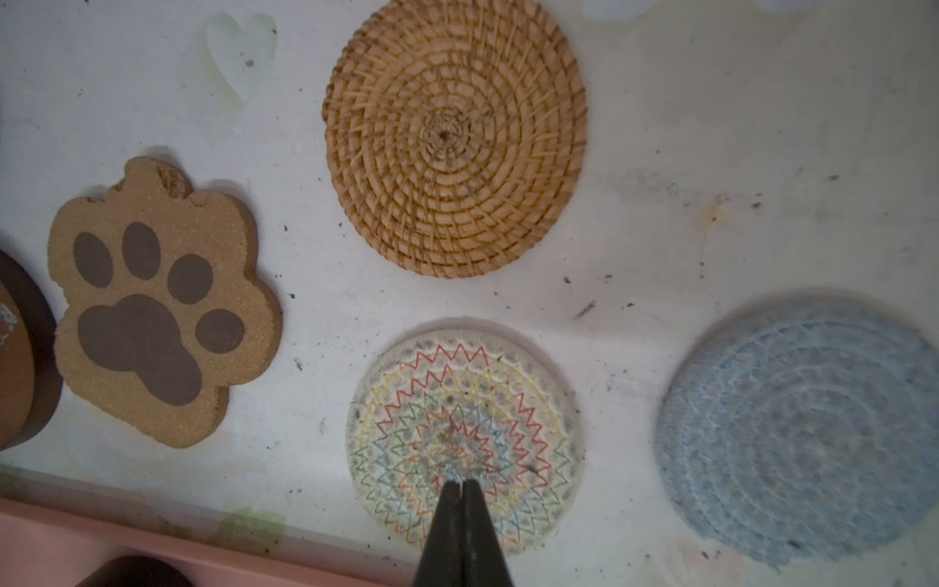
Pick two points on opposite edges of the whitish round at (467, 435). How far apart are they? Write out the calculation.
True span: about 10.9 cm
Edges: (346, 427), (583, 443)
Apparent span = sqrt((583 - 346)^2 + (443 - 427)^2) = 238 px
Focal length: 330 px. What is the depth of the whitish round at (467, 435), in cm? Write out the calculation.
Distance = focal length * true span / apparent span = 330 * 10.9 / 238 = 15.1 cm
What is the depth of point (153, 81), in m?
0.149
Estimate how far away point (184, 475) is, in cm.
17.3
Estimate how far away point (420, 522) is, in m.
0.161
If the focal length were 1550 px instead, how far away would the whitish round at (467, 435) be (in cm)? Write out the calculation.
Distance = focal length * true span / apparent span = 1550 * 10.9 / 238 = 71.0 cm
